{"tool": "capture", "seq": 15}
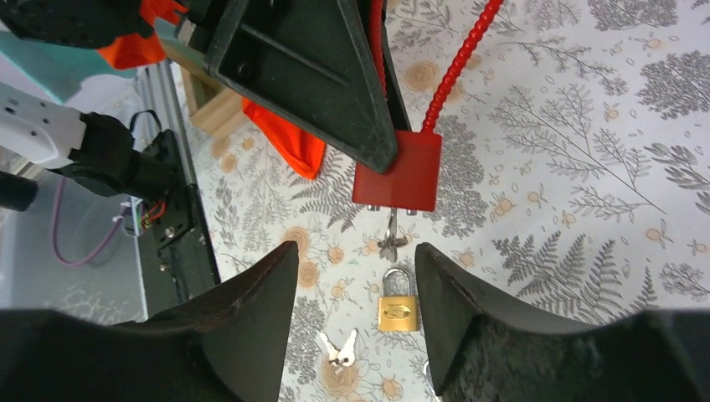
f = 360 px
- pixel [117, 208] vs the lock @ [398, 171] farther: pixel [117, 208]
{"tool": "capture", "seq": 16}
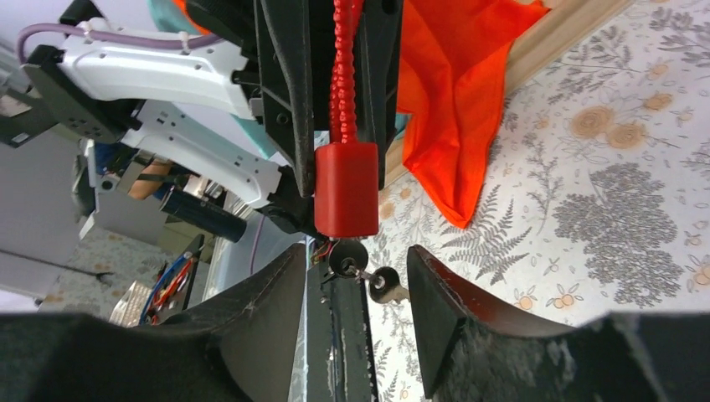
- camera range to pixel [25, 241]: 1810mm
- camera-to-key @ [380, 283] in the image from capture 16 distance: 127mm
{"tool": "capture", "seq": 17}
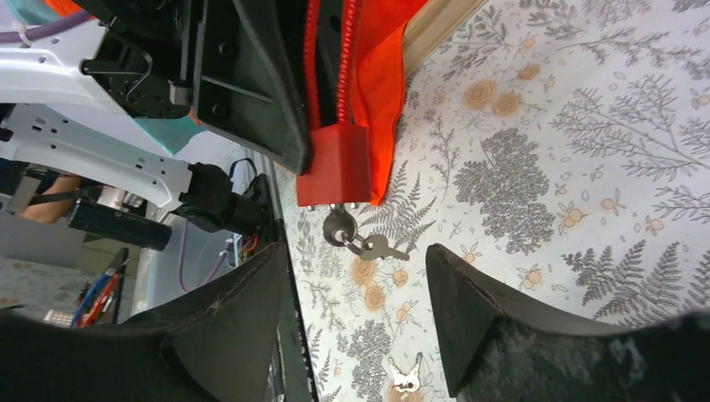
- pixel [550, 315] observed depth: 75mm
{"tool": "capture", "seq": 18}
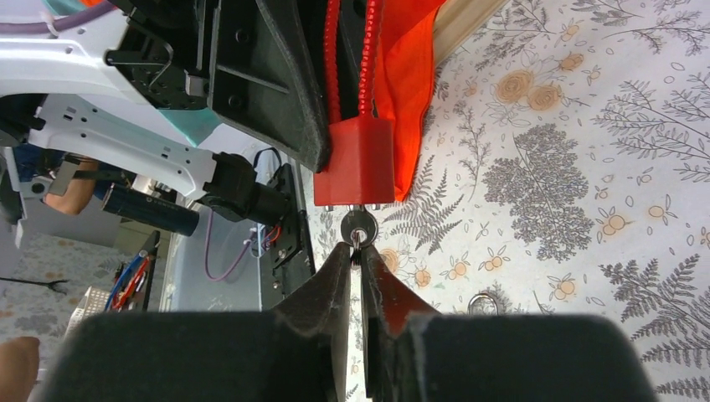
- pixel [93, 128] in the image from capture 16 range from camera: 397mm
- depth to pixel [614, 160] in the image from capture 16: 336mm
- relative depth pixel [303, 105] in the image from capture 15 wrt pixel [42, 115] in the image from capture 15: -233mm
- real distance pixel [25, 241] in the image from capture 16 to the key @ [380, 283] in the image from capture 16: 2391mm
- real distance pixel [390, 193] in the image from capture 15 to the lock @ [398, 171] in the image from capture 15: 9mm
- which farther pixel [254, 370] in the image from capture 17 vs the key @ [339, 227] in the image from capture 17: the key @ [339, 227] in the image from capture 17
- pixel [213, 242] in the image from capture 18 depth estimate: 818mm
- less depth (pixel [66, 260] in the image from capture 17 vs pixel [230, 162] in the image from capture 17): pixel [230, 162] in the image from capture 17
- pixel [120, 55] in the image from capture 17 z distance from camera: 274mm
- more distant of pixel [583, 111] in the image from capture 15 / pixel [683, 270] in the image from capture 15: pixel [583, 111] in the image from capture 15
